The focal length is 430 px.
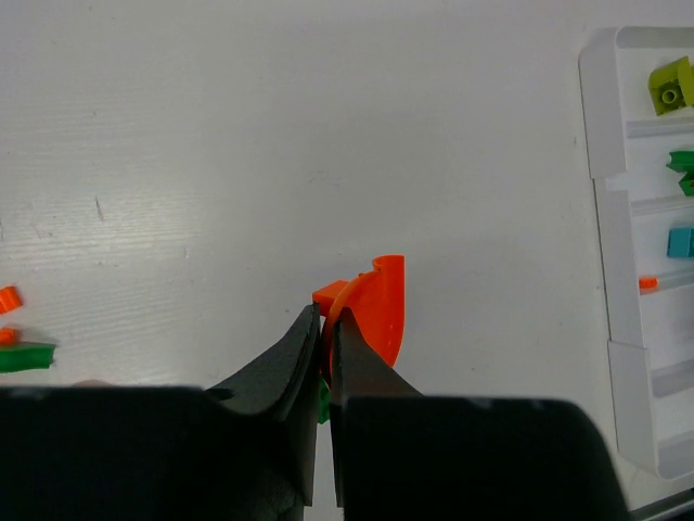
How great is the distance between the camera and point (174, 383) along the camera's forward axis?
12.92 inches

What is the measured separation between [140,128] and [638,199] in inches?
18.82

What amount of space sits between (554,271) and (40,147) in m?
0.45

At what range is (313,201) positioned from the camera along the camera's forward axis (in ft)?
1.16

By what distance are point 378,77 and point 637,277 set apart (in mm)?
304

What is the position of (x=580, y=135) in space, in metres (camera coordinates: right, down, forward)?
(0.237, -0.129, 0.424)

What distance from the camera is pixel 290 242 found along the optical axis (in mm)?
350

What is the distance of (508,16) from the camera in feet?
1.31

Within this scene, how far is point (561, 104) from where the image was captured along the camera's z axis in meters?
0.42

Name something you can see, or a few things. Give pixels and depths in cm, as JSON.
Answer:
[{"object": "orange brick", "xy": [381, 309], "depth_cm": 15.6}]

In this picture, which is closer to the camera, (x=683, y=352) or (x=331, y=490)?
(x=331, y=490)

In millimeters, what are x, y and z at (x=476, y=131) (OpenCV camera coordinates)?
(122, -122, 393)

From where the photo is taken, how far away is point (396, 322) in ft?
0.53

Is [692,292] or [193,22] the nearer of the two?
[193,22]

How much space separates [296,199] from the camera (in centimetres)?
35.0

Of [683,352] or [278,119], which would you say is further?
[683,352]

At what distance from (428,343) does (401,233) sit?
10.2 cm

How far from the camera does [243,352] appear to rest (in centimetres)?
34.1
